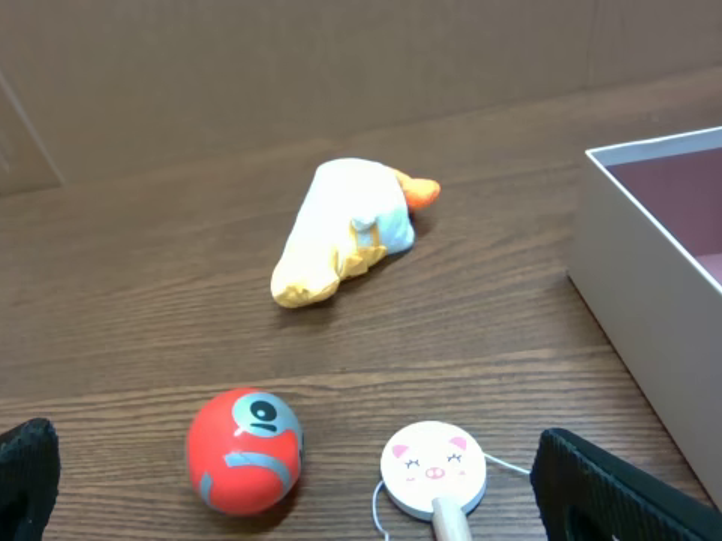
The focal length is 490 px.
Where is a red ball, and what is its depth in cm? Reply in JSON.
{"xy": [245, 436], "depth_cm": 22.1}
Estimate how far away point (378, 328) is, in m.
0.331
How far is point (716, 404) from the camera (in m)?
0.192
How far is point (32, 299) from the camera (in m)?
0.459
